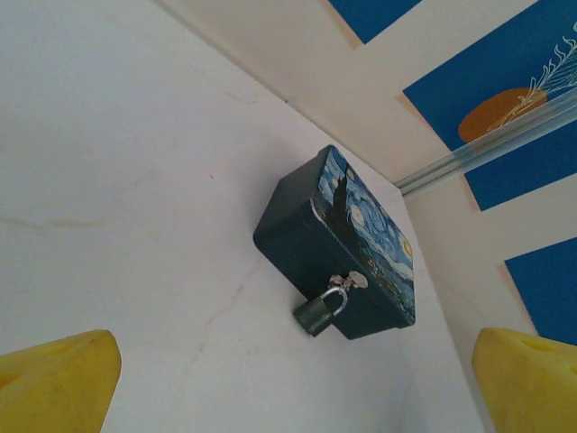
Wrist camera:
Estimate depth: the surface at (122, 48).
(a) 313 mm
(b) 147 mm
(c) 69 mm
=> a
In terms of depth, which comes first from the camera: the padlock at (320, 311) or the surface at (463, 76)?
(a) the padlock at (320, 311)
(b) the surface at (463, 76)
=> a
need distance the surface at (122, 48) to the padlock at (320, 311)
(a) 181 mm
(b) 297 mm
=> b
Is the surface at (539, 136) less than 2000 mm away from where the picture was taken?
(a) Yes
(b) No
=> a
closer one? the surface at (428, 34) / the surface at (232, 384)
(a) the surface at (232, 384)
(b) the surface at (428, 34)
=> a
